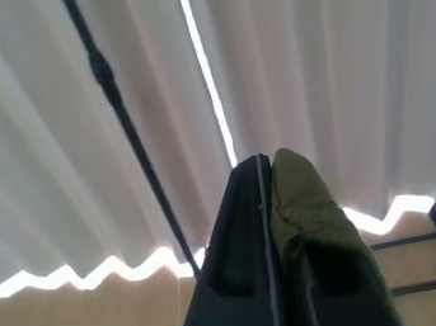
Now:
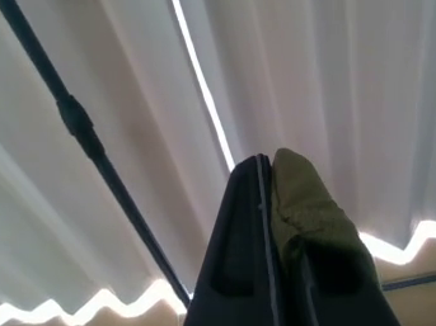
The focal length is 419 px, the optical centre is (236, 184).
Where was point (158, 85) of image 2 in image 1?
[164, 59]
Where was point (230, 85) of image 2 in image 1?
[223, 58]
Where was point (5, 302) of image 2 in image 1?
[23, 269]
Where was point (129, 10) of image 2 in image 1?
out of view
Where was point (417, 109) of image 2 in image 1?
[381, 82]
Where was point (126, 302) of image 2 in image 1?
[132, 266]
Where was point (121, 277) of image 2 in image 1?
[129, 242]
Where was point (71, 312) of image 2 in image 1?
[82, 276]
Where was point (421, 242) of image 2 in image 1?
[398, 215]
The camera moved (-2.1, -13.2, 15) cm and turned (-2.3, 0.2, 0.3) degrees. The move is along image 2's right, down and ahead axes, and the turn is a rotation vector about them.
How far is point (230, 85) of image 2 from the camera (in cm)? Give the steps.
Same point in image 1: (223, 58)
Lens distortion: small
Corrected for the turn = (223, 58) rotated by (2.3, -0.2, -0.3) degrees = (221, 39)
Shift in y = 39 - 85 = -46 px
Pixels from centre = 39 - 184 = -145 px
Depth = (focal length * move down - pixels from centre * move ahead) / shift = (419 * (-13.2) - (-145) * 15) / (-46) = (-5530.8 - (-2175)) / (-46) = -3355.8 / (-46) = 73.0 cm
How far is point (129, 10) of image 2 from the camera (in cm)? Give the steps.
Same point in image 1: out of view, so can't triangulate
Depth by eye ~ 64.8 cm
